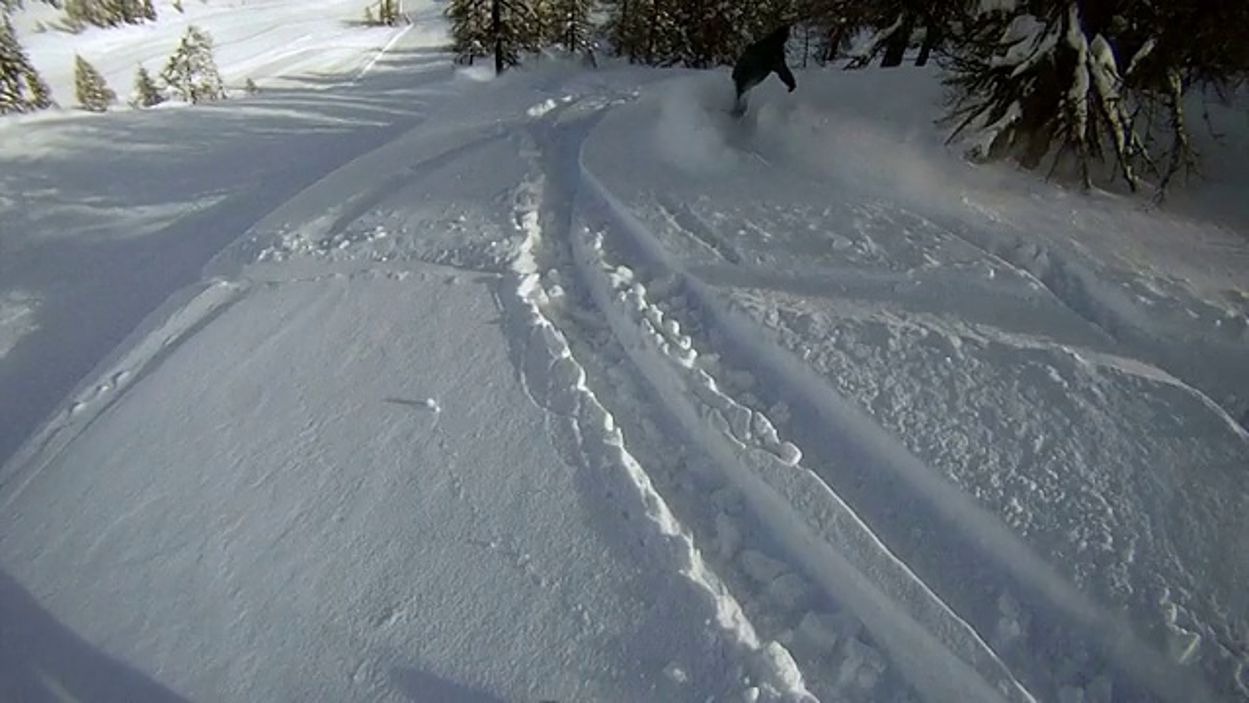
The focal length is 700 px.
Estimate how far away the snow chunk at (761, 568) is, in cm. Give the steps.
Opposite edges: (742, 550), (788, 571)
Real span ≈ 30.8 cm
Span in pixels = √((788 − 742)² + (571 − 550)²) = 51 px
Distance from the camera = focal length × real span ÷ span in pixels = 700 × 30.8 ÷ 51 = 422.7 cm
